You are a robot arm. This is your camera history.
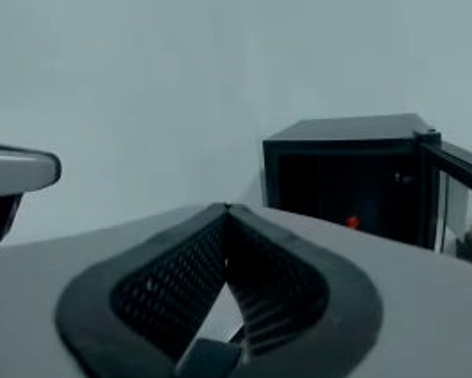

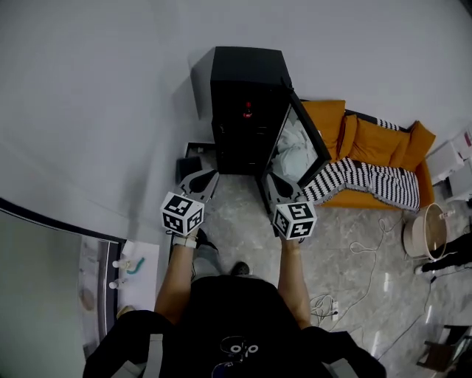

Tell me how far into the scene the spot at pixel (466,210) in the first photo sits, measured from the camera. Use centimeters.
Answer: 38.7 cm
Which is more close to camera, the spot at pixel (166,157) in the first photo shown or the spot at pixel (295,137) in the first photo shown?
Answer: The spot at pixel (295,137) in the first photo shown
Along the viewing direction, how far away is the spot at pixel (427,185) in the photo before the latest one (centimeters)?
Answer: 46.3 cm
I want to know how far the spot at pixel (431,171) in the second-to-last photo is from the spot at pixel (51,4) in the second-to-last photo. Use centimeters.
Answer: 90.1 cm
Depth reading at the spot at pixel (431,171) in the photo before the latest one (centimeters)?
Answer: 44.4 cm
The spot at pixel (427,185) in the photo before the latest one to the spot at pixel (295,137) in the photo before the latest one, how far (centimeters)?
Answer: 31.2 cm
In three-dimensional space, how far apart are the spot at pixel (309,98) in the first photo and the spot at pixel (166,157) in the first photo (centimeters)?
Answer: 52.6 cm
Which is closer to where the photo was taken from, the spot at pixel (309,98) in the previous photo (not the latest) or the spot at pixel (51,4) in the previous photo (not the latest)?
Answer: The spot at pixel (51,4) in the previous photo (not the latest)
